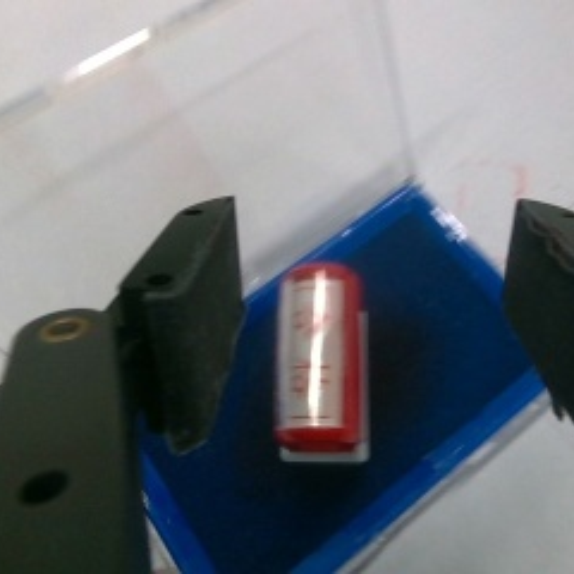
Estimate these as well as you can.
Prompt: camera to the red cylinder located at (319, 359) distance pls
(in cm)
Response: Looks like 13.6 cm.

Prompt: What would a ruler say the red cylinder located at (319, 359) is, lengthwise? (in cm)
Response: It comes to about 5.5 cm.

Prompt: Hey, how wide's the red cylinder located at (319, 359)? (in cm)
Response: That'd be about 2.5 cm.

